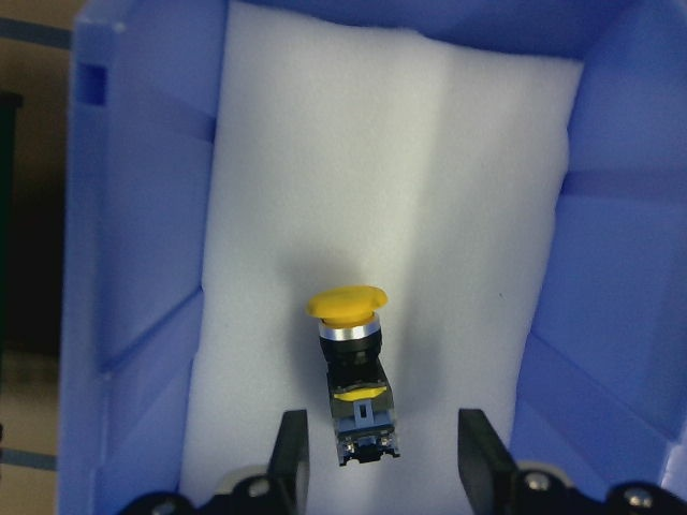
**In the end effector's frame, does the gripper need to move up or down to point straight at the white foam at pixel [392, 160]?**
up

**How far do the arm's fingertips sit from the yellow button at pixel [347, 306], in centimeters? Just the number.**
7.4

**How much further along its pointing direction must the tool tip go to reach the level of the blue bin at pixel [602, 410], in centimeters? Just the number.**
3.8

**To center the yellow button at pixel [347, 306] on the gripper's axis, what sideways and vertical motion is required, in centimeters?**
left: 1.2, then up: 3.0

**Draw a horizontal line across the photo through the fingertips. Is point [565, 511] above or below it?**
below

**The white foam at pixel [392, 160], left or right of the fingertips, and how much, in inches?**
right: 0.4

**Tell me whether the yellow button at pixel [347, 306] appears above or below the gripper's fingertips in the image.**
above

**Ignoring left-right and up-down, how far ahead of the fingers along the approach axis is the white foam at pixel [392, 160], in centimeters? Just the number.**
9.5

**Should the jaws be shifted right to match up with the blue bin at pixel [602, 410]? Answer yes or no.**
yes

